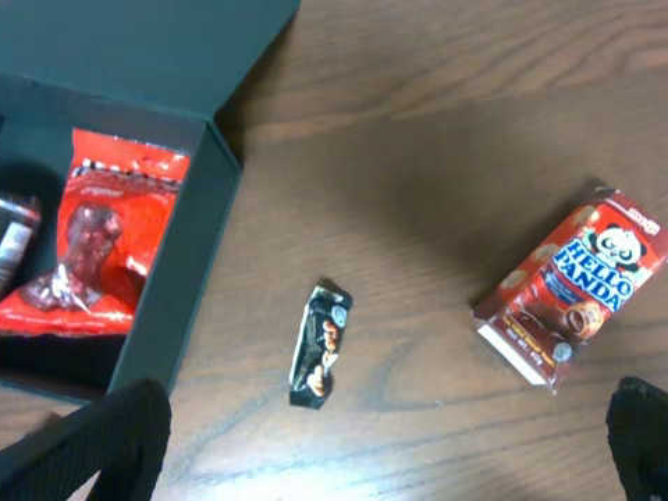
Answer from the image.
Q1. If the gripper must move toward the dark wrapper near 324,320, should it shift right or left in this view?
(A) right
(B) left
A1. (B)

Q2. Moving the black box near 123,68 away from the photo's centre by pulling: which side is the puller on, right or left?
(A) left
(B) right
A2. (A)

Q3. Which side of the dark wrapper is its near side to the gripper, right or left, as the camera sees it?
(A) left
(B) right
A3. (B)

